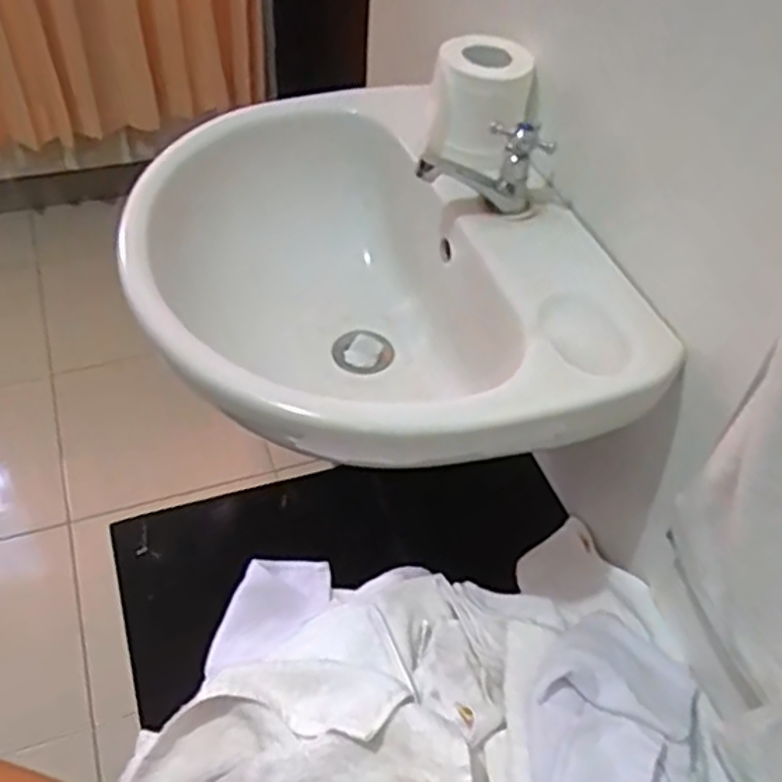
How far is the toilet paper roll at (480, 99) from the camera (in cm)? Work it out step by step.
Edges: (492, 35), (464, 165)
Real span ≈ 13.0 cm
Apparent span = sqrt((492 - 464)^2 + (165 - 35)^2) = 133 px
Focal length ≈ 800 px
Depth = focal length * real span / apparent span = 800 * 13.0 / 133 = 78.2 cm
